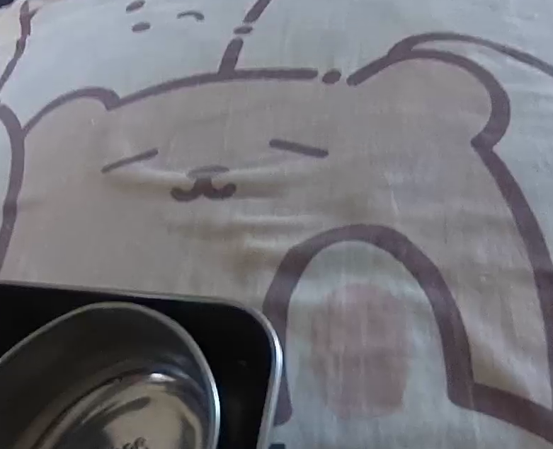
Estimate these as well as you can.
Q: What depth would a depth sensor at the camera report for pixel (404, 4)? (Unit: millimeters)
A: About 374 mm
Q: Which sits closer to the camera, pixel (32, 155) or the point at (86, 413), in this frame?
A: The point at (86, 413)
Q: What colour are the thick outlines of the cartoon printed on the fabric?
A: The outlines are a muted purplish brown.
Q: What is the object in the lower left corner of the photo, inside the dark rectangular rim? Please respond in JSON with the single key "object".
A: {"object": "round metal container"}
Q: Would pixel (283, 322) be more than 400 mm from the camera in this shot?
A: Nope
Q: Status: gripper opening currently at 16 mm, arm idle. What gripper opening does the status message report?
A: 16 mm
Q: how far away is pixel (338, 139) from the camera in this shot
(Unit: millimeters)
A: About 294 mm
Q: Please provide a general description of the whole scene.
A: The photo shows a pale fabric printed with a simple cartoon animal that has rounded ears, closed eyes and a small smiling mouth. In the lower left corner, a shiny round metal container sits within a dark rectangular tray with a metallic rim.
